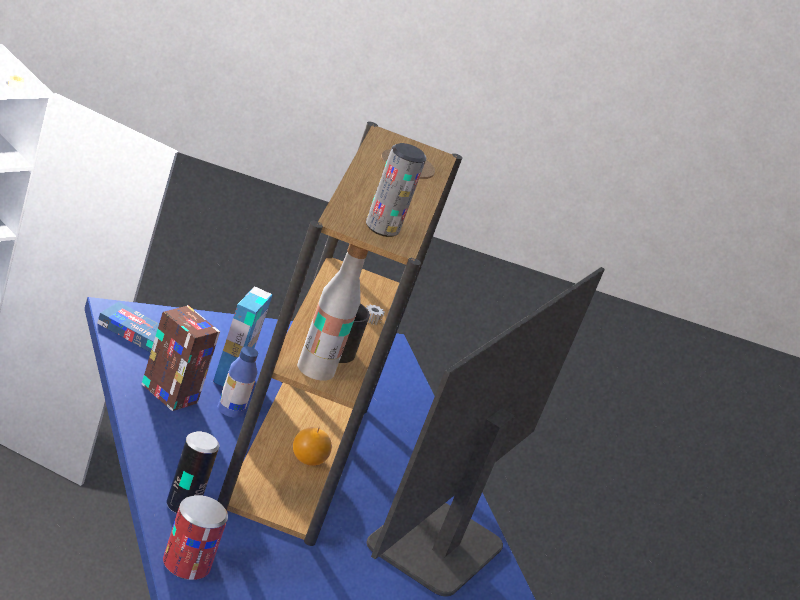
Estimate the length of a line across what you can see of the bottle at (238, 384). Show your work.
Actual span ≈ 13.0 cm
Edges: (228, 415), (251, 347)
Span in the image = √((251 − 228)² + (415 − 347)²) = 72 px
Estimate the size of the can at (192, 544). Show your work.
Actual span ≈ 12.5 cm
Edges: (182, 577), (208, 497)
Span in the image = √((208 − 182)² + (577 − 497)²) = 84 px
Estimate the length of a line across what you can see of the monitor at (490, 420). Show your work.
Actual span ≈ 49.5 cm
Edges: (417, 581), (544, 304)
Span in the image = √((544 − 417)² + (581 − 304)²) = 305 px
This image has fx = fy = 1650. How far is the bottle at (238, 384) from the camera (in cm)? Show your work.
Distance from the camera = focal length × actual span / span in the image = 1650 × 13.0 / 72 = 297.9 cm
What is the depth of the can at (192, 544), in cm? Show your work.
Distance from the camera = focal length × actual span / span in the image = 1650 × 12.5 / 84 = 245.5 cm
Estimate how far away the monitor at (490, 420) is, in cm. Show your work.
Distance from the camera = focal length × actual span / span in the image = 1650 × 49.5 / 305 = 267.8 cm
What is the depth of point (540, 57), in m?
5.432
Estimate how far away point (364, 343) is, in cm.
269.2
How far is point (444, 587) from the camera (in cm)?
264.9
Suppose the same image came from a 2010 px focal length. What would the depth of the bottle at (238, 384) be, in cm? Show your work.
Distance from the camera = focal length × actual span / span in the image = 2010 × 13.0 / 72 = 362.9 cm
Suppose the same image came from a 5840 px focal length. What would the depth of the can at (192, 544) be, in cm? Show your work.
Distance from the camera = focal length × actual span / span in the image = 5840 × 12.5 / 84 = 869.0 cm
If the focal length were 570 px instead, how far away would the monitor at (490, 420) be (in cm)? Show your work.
Distance from the camera = focal length × actual span / span in the image = 570 × 49.5 / 305 = 92.5 cm
